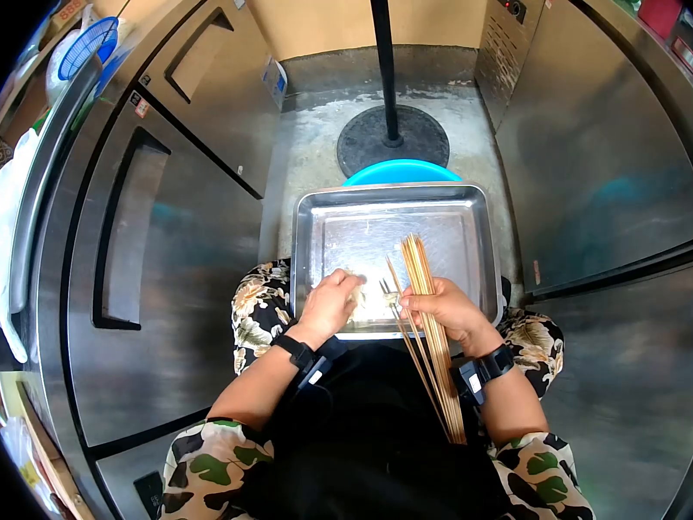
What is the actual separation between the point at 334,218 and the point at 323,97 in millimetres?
812

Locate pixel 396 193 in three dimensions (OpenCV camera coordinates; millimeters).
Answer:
(102, -137, 532)

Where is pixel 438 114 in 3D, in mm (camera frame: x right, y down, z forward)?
(385, -636, 984)

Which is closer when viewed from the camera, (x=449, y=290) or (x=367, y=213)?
(x=449, y=290)

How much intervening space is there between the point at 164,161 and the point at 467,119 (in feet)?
3.668

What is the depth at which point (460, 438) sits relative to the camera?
309mm

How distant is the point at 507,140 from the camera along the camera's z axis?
694mm

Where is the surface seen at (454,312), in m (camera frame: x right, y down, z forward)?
(0.137, 0.067, 0.316)

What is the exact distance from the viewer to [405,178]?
551mm

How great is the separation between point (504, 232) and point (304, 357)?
2.598 ft

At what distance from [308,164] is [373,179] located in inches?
20.73

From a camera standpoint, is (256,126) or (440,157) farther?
(440,157)

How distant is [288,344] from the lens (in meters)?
0.371

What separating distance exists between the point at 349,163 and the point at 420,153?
0.860 feet

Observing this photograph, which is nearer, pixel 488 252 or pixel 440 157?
pixel 488 252

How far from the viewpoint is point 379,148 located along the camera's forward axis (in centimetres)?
90.4

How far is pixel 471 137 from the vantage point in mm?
928

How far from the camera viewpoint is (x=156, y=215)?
39.4cm

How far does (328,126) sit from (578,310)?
3.561 feet

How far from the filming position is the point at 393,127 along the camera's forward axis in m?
0.812

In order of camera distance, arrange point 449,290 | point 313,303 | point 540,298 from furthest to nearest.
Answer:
point 540,298 → point 313,303 → point 449,290

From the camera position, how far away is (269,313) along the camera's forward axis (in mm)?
429

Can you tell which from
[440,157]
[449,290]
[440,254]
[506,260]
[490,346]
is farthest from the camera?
[440,157]
